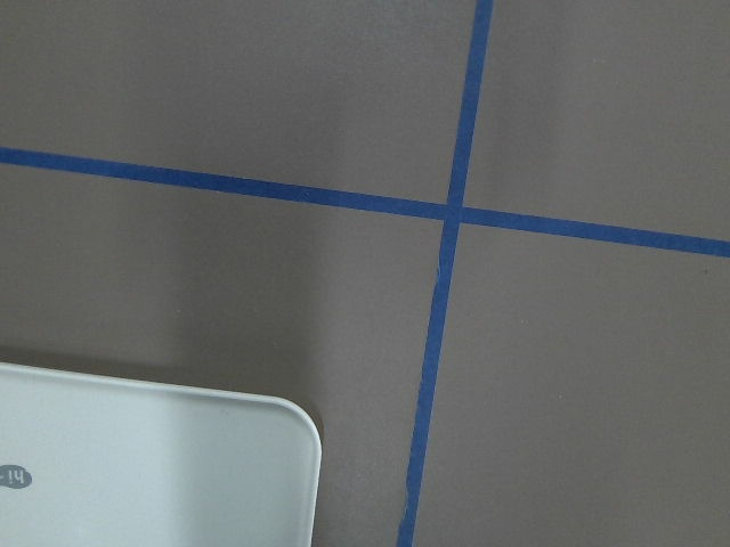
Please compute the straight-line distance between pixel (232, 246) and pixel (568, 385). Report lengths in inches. 9.3 in
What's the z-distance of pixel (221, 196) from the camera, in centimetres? 33.3 cm
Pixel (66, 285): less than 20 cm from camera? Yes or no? no
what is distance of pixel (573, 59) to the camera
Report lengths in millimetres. 325 mm
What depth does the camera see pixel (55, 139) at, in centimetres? 33.1 cm
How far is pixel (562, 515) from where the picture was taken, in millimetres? 349 mm
